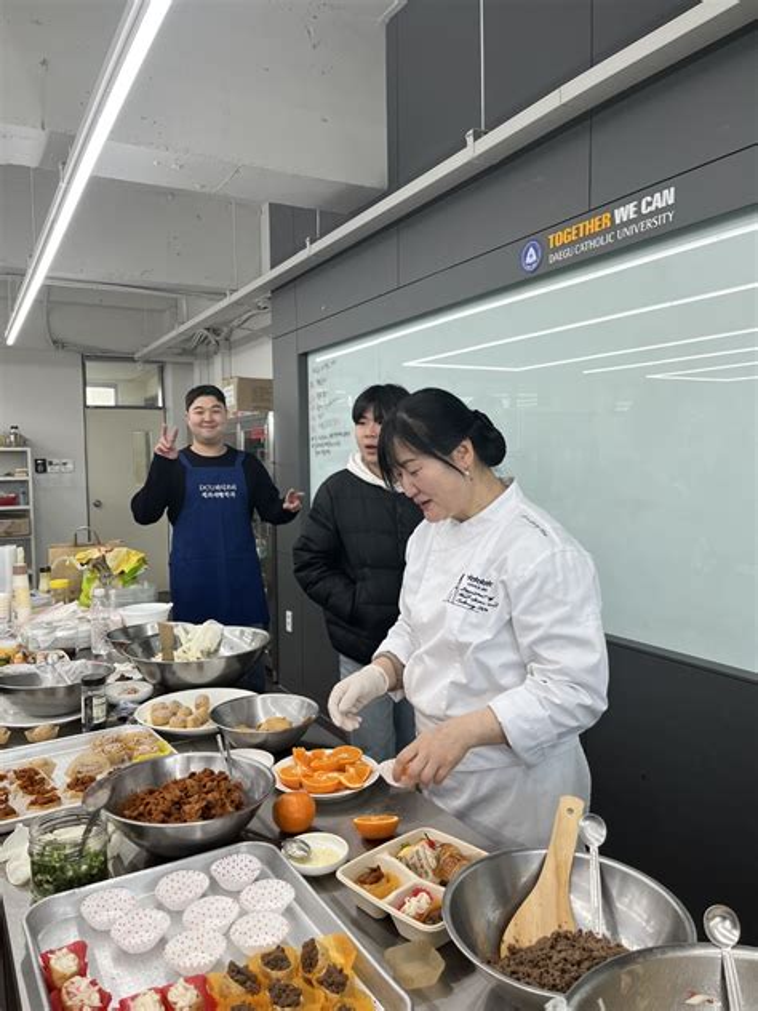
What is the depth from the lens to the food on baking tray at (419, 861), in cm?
124.9
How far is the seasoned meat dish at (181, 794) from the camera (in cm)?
134.5
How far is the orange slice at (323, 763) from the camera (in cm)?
162.1
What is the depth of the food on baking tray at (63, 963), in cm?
100.5
